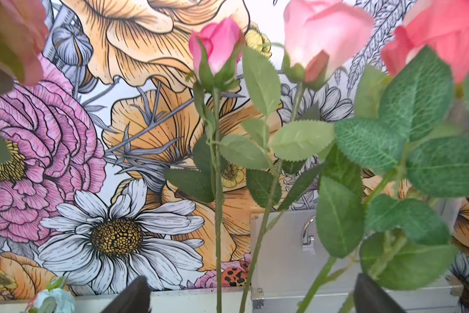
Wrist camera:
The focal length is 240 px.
Compare the pink ruffled bloom at x=56, y=164 and the pink rose at x=329, y=29: which one is farther from the gripper's fingertips?
Answer: the pink ruffled bloom
Is the green stem at x=274, y=183 misaligned with the gripper's pointing axis by more than 1 cm? Yes or no?
Answer: yes
Taking the green stem at x=274, y=183 as the reference, is the pink ruffled bloom at x=56, y=164 closer or farther from the camera's point of view?
Answer: farther
